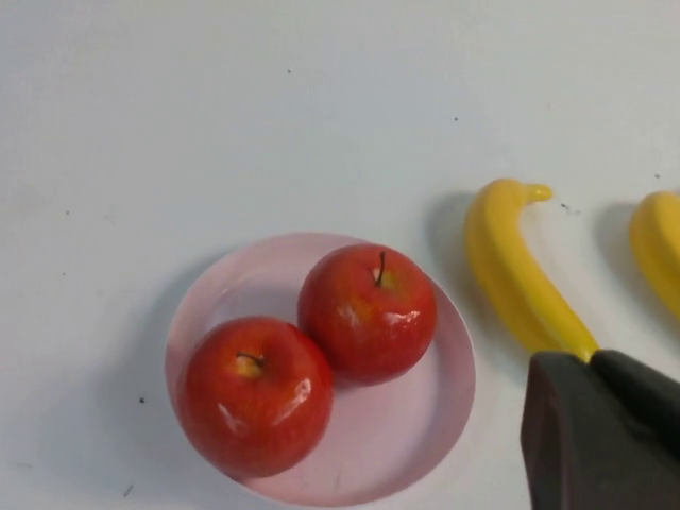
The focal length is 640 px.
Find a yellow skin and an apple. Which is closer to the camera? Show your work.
Yellow skin: at (532, 308), depth: about 39.2 cm
Apple: at (256, 383), depth: about 30.3 cm
Compare the depths: 30.3 < 39.2
Closer to the camera: apple
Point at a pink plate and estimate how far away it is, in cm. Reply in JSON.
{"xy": [393, 429], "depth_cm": 37.1}
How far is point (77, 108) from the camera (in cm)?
50.9
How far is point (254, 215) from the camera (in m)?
0.463
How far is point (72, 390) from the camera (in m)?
0.370
